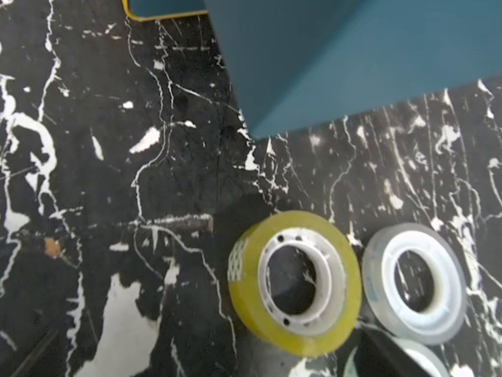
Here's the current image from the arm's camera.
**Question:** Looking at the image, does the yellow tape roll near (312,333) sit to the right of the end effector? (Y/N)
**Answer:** Y

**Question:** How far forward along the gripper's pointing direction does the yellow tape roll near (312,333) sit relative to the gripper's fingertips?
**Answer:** 1.6 centimeters

